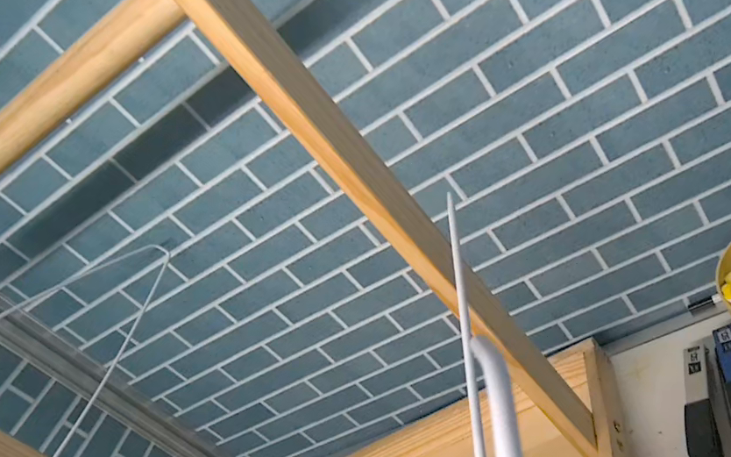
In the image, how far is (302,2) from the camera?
581mm

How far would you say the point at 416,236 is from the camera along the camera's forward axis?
1.411 ft

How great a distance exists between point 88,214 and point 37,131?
0.35 metres

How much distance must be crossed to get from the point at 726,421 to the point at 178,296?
677mm

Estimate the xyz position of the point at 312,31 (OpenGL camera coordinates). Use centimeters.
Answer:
(-4.4, 17.6, -59.4)

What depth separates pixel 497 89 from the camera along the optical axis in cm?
57.7

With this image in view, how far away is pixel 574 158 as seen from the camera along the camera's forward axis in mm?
597

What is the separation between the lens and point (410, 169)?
0.66 m

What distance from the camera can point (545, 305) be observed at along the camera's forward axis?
2.343ft

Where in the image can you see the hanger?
[503, 454]

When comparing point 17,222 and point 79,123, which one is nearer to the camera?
point 79,123

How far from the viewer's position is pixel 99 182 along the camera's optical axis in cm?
76.8

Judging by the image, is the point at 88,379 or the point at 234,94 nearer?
the point at 234,94

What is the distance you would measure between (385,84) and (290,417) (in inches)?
21.55

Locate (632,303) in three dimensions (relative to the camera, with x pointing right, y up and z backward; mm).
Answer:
(331, -87, -681)

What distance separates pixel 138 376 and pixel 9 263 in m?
0.22

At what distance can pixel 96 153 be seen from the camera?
0.74 meters

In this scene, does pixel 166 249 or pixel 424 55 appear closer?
pixel 424 55
